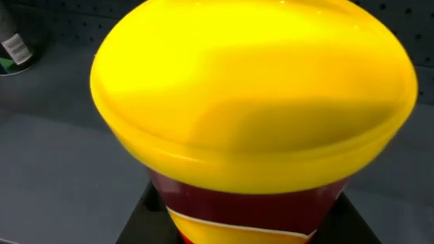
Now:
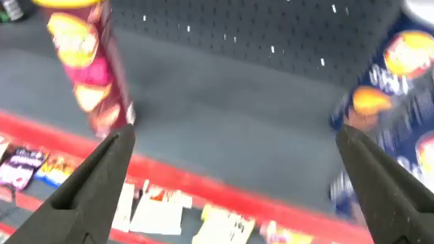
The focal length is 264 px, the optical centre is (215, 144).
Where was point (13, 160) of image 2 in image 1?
hidden
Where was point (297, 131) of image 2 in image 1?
out of view
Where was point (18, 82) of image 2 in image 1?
[38, 183]
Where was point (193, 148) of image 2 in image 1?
out of view
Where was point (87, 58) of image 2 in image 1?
out of view
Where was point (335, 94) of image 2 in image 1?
out of view
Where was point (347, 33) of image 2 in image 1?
out of view
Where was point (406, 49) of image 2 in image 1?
out of view
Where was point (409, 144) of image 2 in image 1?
out of view
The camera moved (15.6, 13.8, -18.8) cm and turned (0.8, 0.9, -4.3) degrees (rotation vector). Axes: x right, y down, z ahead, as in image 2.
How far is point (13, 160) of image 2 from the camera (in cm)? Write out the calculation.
Match in image 1: hidden, so can't triangulate
Depth by eye ~ 79.8 cm
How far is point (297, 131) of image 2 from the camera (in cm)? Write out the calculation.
Match in image 1: out of view, so can't triangulate
Depth by eye ~ 43.6 cm
